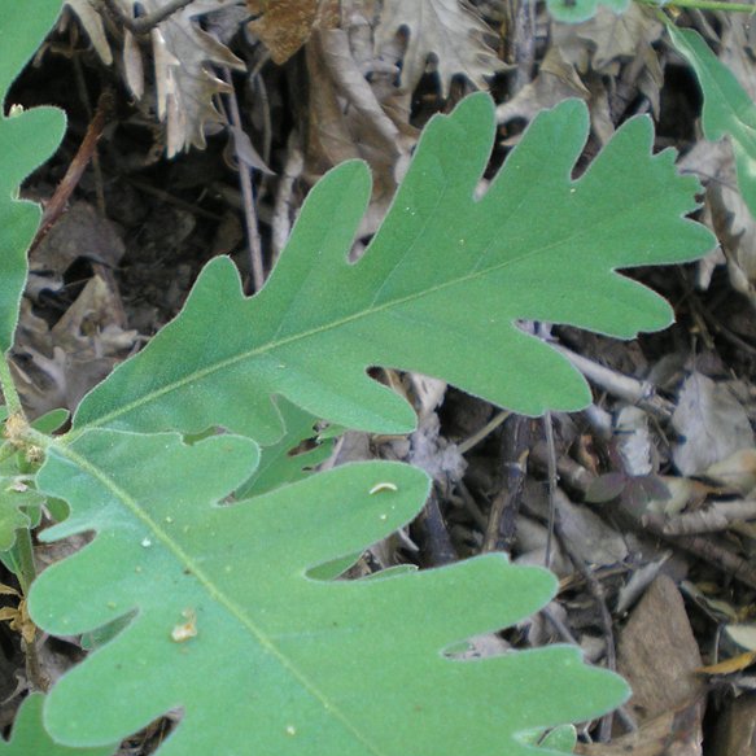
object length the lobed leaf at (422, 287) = 4.8in
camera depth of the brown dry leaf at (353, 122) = 14.8in
